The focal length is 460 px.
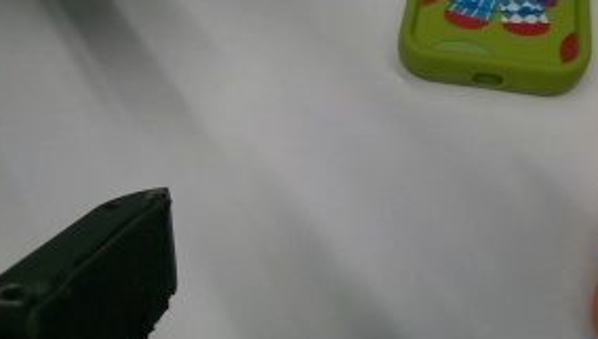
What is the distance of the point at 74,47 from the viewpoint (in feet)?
0.76

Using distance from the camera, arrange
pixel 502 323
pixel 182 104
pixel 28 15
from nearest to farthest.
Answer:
1. pixel 502 323
2. pixel 182 104
3. pixel 28 15

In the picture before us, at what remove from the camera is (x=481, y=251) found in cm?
14.7

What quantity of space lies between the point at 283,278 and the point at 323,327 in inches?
0.84

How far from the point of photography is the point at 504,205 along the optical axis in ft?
0.50

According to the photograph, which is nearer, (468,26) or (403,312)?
(403,312)

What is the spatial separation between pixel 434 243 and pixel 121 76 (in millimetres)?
156

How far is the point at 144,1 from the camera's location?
23.9 centimetres

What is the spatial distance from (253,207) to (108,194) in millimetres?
59

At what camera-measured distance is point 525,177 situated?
15.6 centimetres

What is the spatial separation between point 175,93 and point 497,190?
0.455ft

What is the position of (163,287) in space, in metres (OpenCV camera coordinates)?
(-0.023, 0.020, 0.082)

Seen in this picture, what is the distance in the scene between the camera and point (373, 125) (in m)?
0.18

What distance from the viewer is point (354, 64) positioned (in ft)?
0.64

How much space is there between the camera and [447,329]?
138 millimetres

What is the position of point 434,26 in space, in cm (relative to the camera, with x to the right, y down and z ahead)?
(5.6, -5.9, 18.3)

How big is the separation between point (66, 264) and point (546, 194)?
0.15m

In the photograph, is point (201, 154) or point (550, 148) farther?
point (201, 154)

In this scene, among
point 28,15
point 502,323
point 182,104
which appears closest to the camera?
point 502,323

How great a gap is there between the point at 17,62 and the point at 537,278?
0.24 m

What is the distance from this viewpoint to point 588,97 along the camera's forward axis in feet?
0.55

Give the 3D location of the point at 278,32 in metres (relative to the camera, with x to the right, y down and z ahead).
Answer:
(-0.009, -0.063, 0.212)

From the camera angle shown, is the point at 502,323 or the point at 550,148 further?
the point at 550,148
